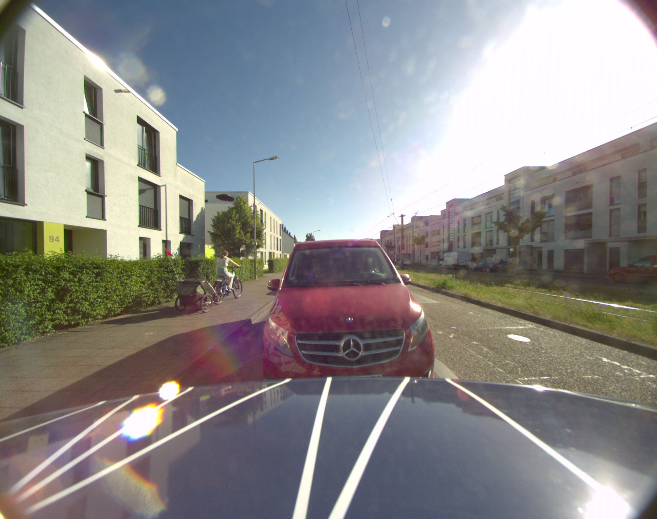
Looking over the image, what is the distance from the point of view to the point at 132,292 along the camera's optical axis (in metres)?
6.22

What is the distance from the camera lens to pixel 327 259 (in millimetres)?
3632

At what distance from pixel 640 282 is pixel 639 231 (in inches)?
391

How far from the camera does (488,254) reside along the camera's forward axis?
106ft

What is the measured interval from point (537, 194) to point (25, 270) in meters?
39.3

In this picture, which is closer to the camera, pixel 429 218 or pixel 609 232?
pixel 609 232

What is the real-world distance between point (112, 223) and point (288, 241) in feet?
173

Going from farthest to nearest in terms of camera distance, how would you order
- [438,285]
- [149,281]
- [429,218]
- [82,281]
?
[429,218], [438,285], [149,281], [82,281]

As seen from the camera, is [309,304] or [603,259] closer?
[309,304]

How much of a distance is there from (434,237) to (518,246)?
103 ft

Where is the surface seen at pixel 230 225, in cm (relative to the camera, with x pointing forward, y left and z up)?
(1630, 706, 257)

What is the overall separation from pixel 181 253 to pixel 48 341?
425 inches

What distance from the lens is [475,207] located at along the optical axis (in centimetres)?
4265

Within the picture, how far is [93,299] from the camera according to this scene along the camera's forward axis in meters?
5.11

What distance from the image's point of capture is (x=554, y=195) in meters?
25.7

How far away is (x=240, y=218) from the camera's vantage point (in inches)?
709

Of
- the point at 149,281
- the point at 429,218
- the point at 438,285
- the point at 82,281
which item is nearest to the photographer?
the point at 82,281

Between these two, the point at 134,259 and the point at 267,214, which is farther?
the point at 267,214

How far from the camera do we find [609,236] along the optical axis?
20.8 meters

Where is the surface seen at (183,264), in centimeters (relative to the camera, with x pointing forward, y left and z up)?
(936, 593, -8)

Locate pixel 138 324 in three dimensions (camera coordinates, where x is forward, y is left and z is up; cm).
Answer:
(557, 461, -150)

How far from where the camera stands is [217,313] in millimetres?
6831

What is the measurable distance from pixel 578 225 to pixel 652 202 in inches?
257
